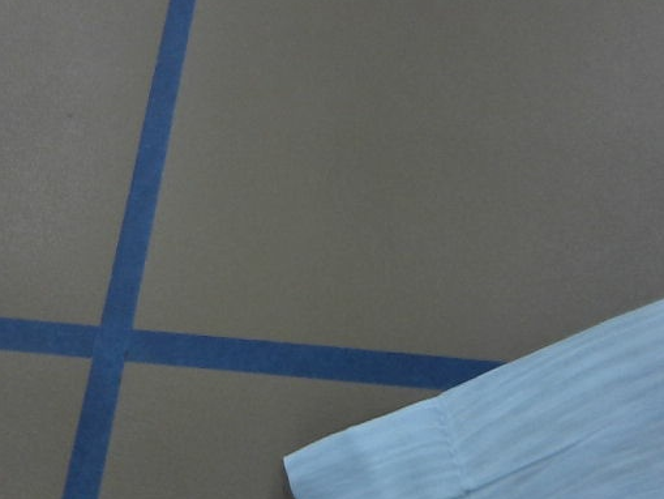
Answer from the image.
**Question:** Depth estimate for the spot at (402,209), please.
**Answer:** That's 201 mm.

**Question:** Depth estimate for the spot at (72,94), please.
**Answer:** That's 216 mm.

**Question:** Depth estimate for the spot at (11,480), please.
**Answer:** That's 171 mm.

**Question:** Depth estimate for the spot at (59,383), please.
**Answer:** That's 180 mm.

